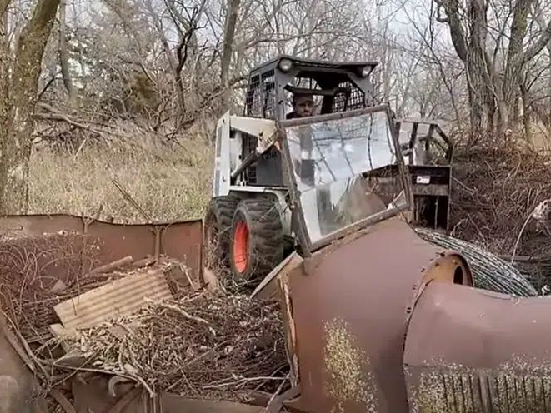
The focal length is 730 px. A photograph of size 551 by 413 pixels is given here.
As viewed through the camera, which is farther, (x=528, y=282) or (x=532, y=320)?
(x=528, y=282)

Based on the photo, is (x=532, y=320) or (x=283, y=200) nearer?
(x=532, y=320)

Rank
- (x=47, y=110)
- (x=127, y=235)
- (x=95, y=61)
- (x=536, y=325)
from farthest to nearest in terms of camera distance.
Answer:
(x=95, y=61), (x=47, y=110), (x=127, y=235), (x=536, y=325)

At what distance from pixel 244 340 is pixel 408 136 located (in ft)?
16.8

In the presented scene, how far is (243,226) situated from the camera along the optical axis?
17.5 ft

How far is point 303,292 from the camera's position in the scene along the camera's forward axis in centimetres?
258

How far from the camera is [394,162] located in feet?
11.5

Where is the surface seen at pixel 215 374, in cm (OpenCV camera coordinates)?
(-25, 71, 306)

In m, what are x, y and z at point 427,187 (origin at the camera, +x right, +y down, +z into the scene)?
(1.45, -0.18, 6.96)

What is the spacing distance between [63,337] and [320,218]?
1378mm

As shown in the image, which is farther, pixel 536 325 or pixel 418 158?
pixel 418 158

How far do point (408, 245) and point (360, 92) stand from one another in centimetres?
436

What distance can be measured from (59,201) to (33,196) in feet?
1.27

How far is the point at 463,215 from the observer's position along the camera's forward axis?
25.0ft

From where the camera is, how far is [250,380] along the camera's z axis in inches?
116

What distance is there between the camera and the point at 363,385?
2442mm

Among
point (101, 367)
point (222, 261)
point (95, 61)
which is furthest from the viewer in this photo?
point (95, 61)

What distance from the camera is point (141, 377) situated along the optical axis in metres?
2.96

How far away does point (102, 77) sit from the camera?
15293 mm

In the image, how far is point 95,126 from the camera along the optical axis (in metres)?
12.2

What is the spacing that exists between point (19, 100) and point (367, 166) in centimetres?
367

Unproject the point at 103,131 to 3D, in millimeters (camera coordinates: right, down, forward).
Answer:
(-2891, -1256, 12178)

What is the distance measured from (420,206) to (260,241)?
2.64m
